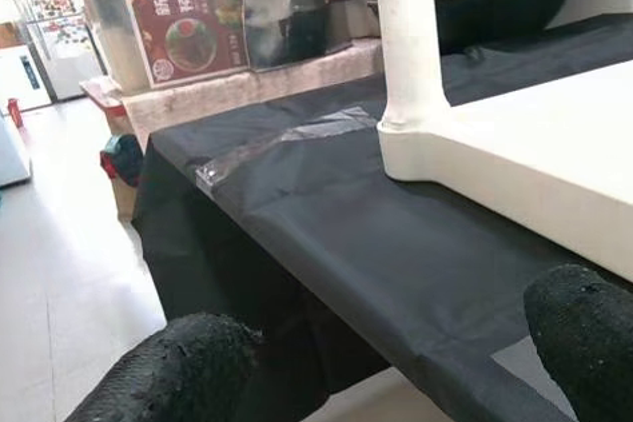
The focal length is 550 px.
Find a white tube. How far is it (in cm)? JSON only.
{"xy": [402, 64], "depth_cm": 35.3}
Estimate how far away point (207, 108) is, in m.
0.978
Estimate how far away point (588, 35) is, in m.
0.746
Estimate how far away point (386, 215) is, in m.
0.323
